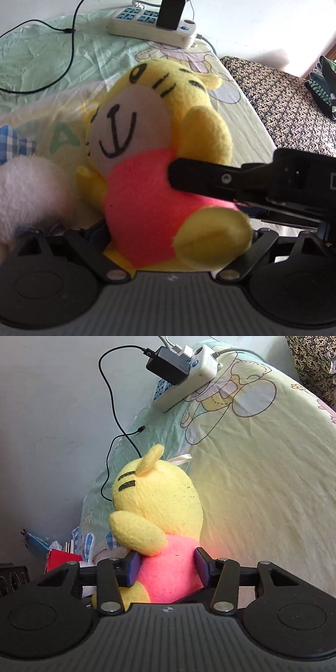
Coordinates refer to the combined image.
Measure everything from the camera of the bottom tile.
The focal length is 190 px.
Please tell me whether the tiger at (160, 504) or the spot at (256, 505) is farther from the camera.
Looks like the spot at (256, 505).
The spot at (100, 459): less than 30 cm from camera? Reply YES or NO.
NO
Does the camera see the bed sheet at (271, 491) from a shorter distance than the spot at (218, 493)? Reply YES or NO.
YES
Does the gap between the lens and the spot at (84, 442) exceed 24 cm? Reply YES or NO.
YES
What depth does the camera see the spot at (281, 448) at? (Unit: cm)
About 14.9 cm.
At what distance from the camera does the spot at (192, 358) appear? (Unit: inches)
10.8 in.
